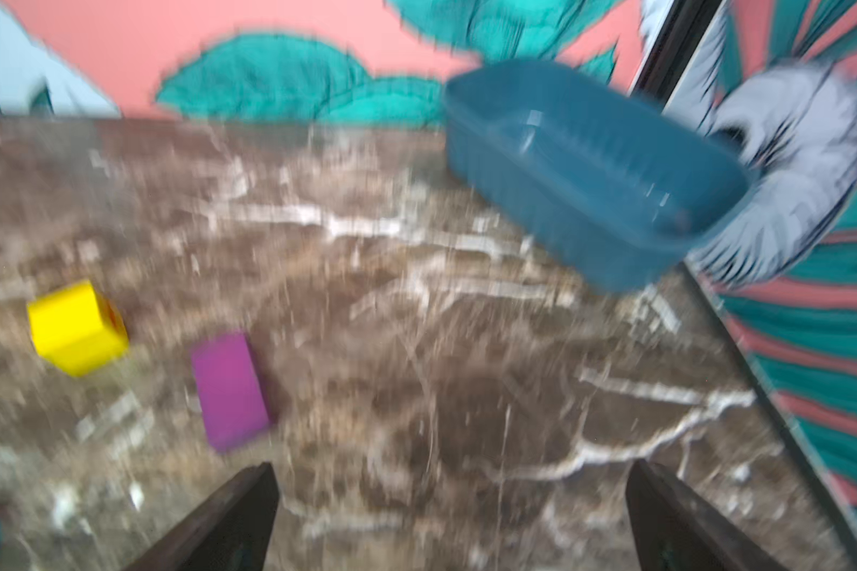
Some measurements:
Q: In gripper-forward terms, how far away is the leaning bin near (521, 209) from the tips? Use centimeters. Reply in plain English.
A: 22.6 centimetres forward.
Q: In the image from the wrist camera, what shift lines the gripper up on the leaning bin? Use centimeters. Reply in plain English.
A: Move the gripper 6.0 centimetres right and 0.3 centimetres up.
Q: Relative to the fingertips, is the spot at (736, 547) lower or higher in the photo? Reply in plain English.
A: In the photo, the spot at (736, 547) appears lower than the fingertips.
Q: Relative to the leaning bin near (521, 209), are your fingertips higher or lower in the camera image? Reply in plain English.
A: In the camera image, the fingertips appear lower than the leaning bin near (521, 209).
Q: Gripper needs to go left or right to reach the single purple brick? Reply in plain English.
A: From what I can see, left.
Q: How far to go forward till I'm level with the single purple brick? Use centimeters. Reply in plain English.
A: 9.0 centimetres or so.
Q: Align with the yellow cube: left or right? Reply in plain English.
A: Pretty sure it's left.
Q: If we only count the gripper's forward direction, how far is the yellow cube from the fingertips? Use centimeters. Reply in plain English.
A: The yellow cube: 10.1 centimetres.
